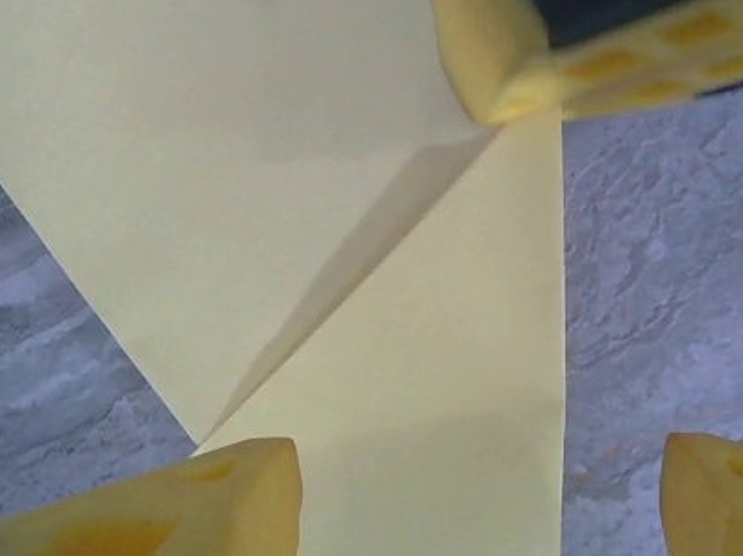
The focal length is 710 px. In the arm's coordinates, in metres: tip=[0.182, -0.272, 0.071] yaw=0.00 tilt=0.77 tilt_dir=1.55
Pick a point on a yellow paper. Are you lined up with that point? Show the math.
Yellow paper: at (419, 406)
Where the gripper would land, going straight down: (472, 466)
Offset right in the picture ≈ -0.011 m
Offset up in the picture ≈ 0.012 m
Picture right, in the arm's axes = (cos(yaw), sin(yaw)) = (cos(0.00), sin(0.00)) = (1.000, 0.000)
Picture up, in the arm's axes = (-sin(yaw), cos(yaw)) = (0.000, 1.000)
Move = offset right · picture right + offset up · picture up = -0.011 · (1.000, 0.000) + 0.012 · (0.000, 1.000) = (-0.011, 0.012) m
Goal = tip + move = (0.182, -0.272) + (-0.011, 0.012) = (0.171, -0.260) m
Distance to move = √((-0.011)² + 0.012²) = 0.016 m
Lined up (within 0.02 m)? 0.016 < 0.02, so yes
